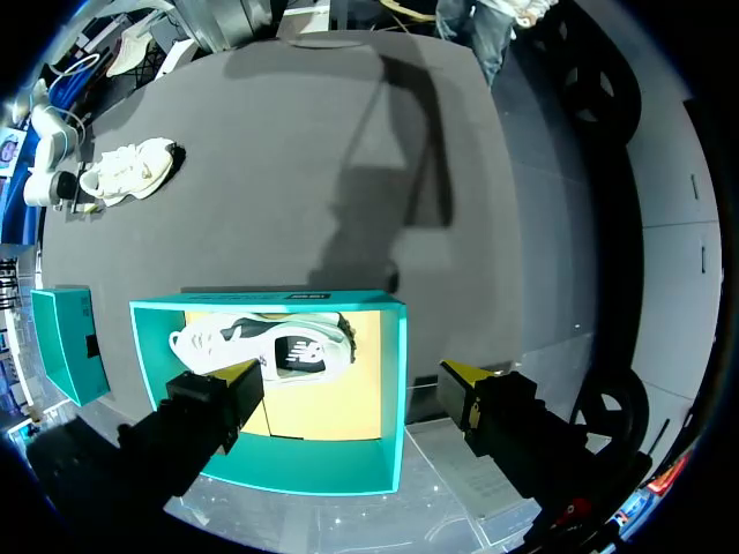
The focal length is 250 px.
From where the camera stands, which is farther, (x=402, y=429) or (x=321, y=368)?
(x=321, y=368)

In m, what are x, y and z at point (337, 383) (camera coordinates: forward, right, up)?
(0.383, -0.040, -0.181)

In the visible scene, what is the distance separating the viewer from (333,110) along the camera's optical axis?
0.370m

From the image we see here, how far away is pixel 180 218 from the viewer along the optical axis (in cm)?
36.0

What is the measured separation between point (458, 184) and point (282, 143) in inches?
12.61

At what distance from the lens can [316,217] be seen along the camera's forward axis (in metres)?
0.377

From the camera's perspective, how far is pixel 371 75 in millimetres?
371

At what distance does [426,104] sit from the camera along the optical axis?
38.1 centimetres

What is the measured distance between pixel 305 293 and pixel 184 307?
168 mm

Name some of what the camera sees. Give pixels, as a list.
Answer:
- table shoe (133,170)

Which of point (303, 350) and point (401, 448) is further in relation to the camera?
point (303, 350)

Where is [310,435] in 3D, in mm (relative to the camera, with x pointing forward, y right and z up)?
(379, -96, -297)

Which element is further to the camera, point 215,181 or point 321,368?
point 215,181

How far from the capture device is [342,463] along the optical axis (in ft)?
1.051

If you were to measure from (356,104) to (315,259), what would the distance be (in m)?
0.298

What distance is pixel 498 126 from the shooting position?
393 millimetres

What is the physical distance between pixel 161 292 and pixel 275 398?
0.999ft

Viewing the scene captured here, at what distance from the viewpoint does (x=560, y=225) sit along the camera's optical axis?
708 millimetres
